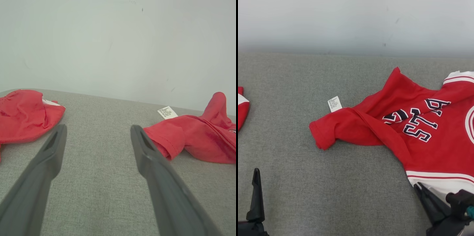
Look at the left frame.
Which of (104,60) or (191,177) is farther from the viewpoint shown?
(104,60)

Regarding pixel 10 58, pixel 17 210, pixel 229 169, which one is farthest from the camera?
pixel 10 58

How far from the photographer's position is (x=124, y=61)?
600 mm

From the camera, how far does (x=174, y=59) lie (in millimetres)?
611

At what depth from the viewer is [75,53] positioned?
1.883 ft

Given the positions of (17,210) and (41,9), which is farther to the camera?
(41,9)

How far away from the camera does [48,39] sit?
54.4cm

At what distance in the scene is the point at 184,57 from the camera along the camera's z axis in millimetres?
611

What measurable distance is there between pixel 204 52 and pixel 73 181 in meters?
0.63

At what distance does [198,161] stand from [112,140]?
0.15 m

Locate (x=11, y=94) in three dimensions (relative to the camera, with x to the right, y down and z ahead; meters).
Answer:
(-0.218, -0.049, 0.296)

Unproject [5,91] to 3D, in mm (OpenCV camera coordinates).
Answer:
(-355, -85, 455)

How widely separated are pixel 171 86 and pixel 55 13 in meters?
0.49

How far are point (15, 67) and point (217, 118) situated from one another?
2.212ft

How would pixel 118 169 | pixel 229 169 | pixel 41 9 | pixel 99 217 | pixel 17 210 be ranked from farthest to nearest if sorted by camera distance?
pixel 41 9
pixel 229 169
pixel 118 169
pixel 99 217
pixel 17 210

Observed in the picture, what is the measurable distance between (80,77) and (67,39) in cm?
13.9

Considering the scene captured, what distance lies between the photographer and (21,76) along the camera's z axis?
1.943 feet

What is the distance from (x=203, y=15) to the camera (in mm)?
554

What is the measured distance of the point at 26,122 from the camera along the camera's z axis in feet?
0.83

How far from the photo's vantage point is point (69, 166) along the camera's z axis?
0.22m

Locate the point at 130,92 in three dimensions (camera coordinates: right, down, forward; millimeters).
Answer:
(49, -103, 655)

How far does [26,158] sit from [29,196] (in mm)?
189

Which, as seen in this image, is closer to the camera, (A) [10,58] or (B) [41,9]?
(B) [41,9]
